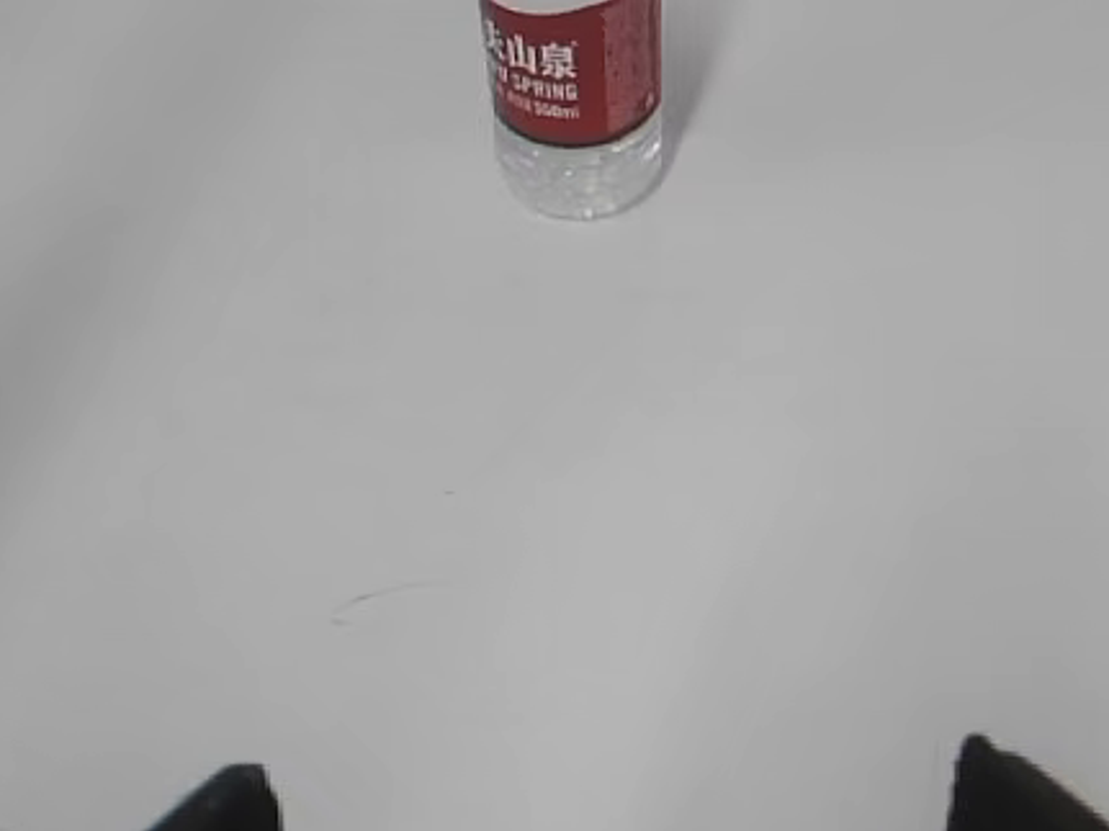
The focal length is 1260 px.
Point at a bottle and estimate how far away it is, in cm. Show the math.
Position in the image: (572, 60)
Edge pixels: (494, 108), (659, 105)
Size in the image = √((659 - 494)² + (108 - 105)²) = 165 px
Real size ≈ 5.8 cm
Distance from the camera = focal length · real size / size in the image = 1260 · 5.8 / 165 = 44.3 cm
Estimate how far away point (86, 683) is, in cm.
37.6
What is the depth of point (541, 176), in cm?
46.1
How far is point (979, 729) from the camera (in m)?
0.357
